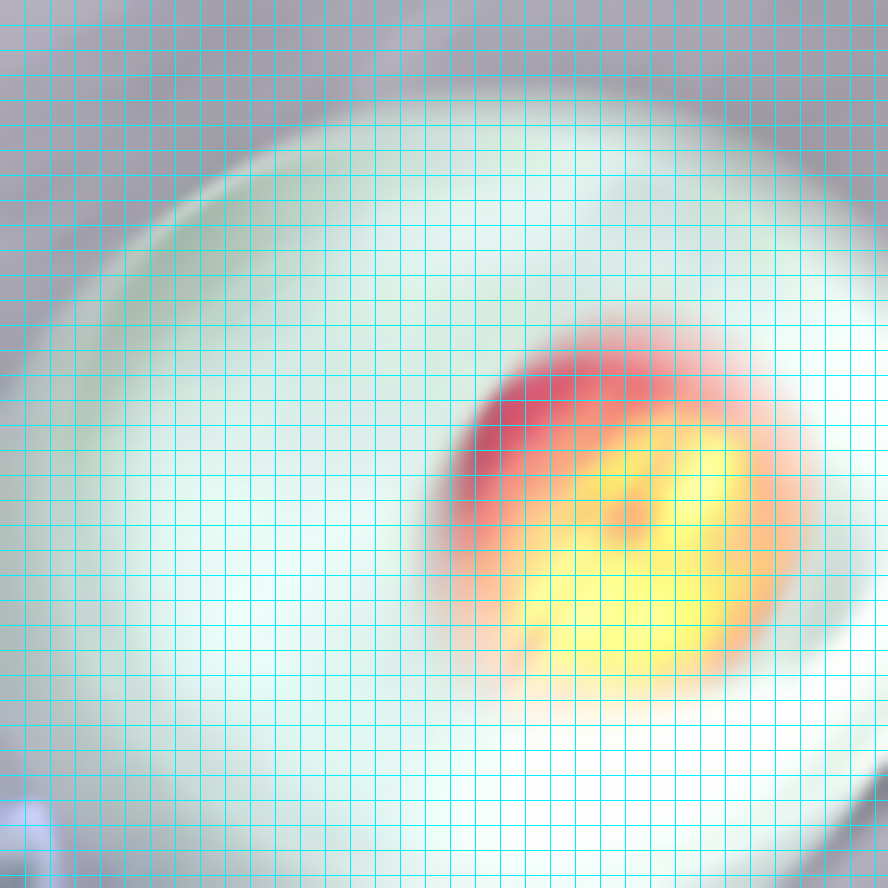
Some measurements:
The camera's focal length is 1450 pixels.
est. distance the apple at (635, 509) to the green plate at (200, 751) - 11.7 centimeters
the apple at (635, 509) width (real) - 6.4 centimeters
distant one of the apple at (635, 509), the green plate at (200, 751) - the green plate
